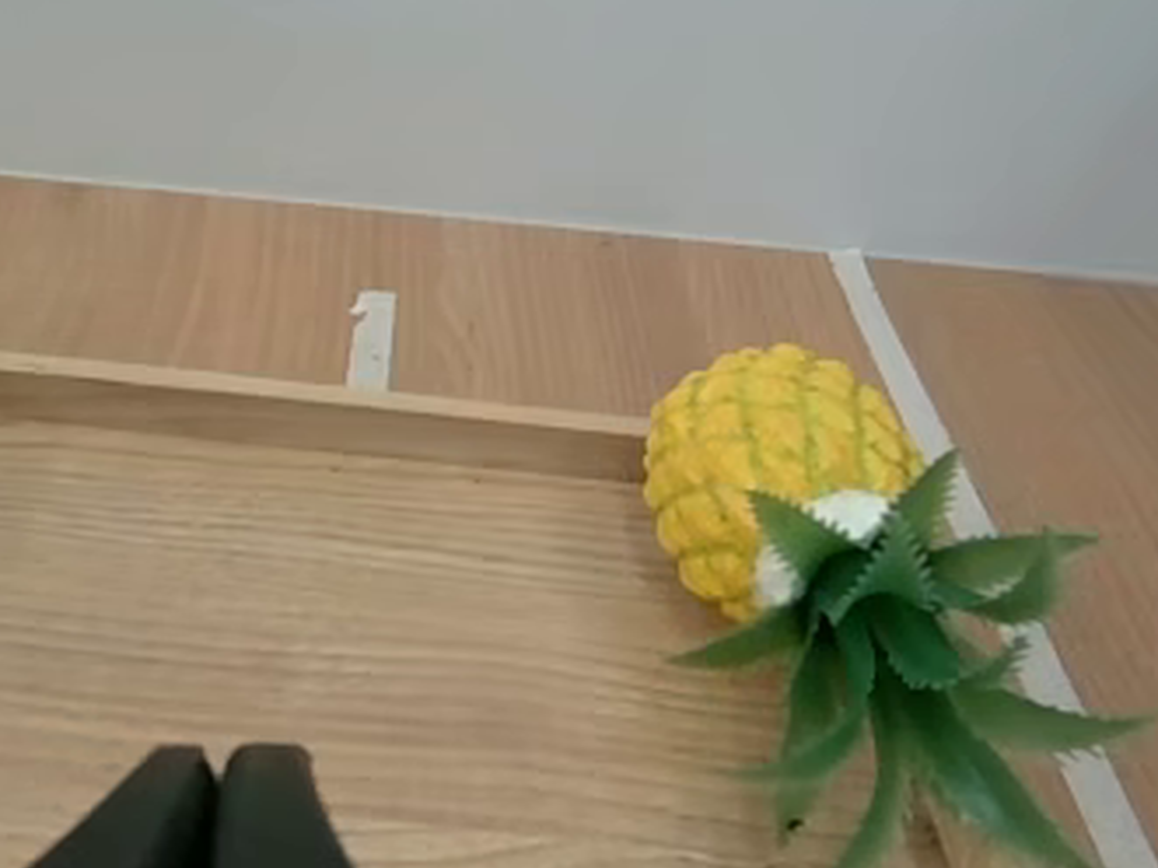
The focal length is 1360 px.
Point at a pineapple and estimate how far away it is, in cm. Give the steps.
Pixel: (760, 463)
Endpoints: (730, 668), (1056, 573)
Apparent size = sqrt((1056 - 730)^2 + (668 - 573)^2) = 340 px
True size ≈ 6.2 cm
Depth = focal length * true size / apparent size = 1360 * 6.2 / 340 = 24.8 cm
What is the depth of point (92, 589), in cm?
30.3
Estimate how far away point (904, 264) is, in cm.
48.1
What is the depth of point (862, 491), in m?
0.268
